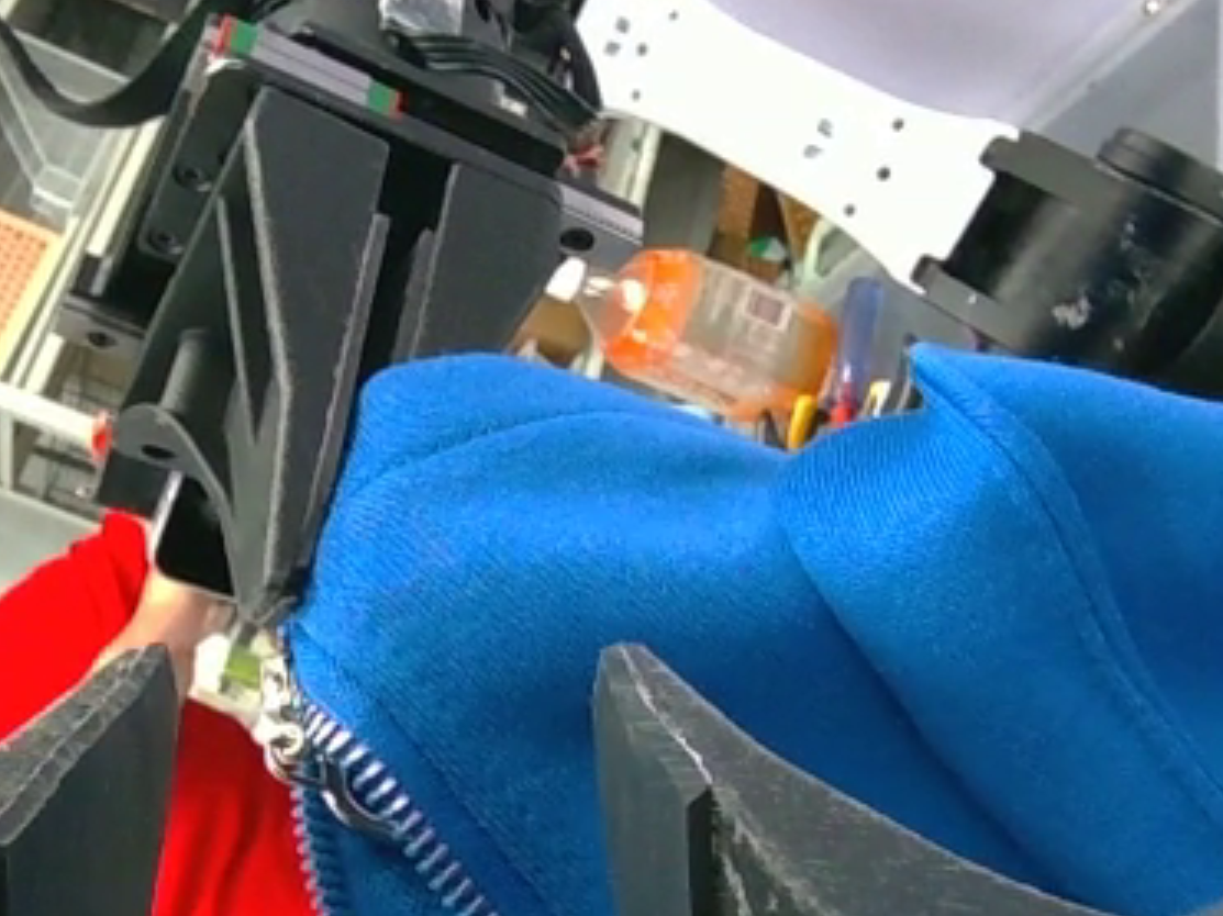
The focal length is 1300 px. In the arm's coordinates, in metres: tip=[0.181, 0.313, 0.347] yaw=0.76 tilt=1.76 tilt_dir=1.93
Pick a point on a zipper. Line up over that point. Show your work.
Zipper: pixel (308, 749)
Spot straight below the gripper: (450, 693)
Offset right in the image ≈ -0.013 m
Offset up in the image ≈ -0.003 m
Image right, in the arm's axes = (cos(yaw), sin(yaw)) = (cos(0.76), sin(0.76)) = (0.725, 0.689)
Image up, in the arm's axes = (-sin(yaw), cos(yaw)) = (-0.689, 0.725)
Move = offset right × image right + offset up × image up = -0.013 × (0.725, 0.689) + (-0.003) × (-0.689, 0.725) = (-0.007, -0.011) m
Goal = tip + move = (0.181, 0.313) + (-0.007, -0.011) = (0.174, 0.302) m
Length of the move = √((-0.007)² + (-0.011)²) = 0.013 m
Already lined up (within 0.02 m)? 0.013 < 0.02, so yes
